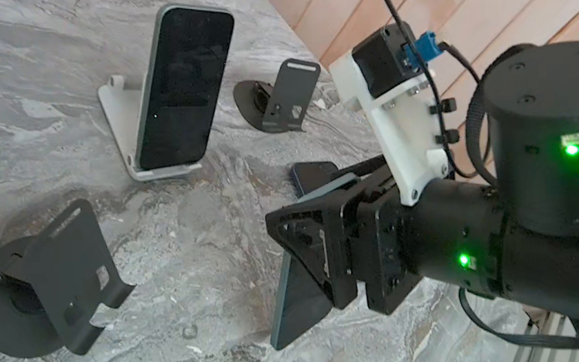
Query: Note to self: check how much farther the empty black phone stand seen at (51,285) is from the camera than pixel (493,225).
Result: 6.4 cm behind.
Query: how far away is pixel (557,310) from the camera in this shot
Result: Approximately 22.8 cm.
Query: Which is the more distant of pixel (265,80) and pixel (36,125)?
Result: The farther one is pixel (265,80).
